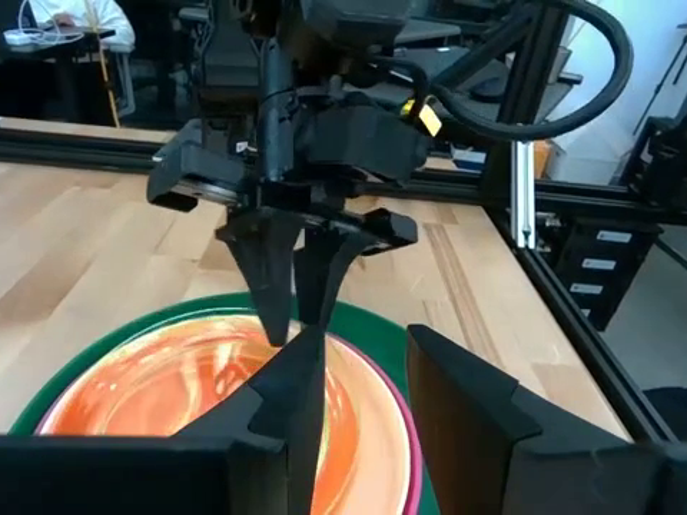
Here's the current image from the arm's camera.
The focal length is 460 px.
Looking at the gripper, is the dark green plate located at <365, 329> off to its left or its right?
right

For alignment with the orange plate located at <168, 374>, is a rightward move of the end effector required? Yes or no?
no

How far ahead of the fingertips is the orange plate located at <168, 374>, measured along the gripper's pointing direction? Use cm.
about 14.5 cm

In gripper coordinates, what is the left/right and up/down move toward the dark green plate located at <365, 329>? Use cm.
2.2 cm right, 10.5 cm down

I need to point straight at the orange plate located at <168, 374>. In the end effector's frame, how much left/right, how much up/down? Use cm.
10.4 cm left, 10.5 cm down

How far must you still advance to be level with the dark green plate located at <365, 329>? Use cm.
about 20.1 cm

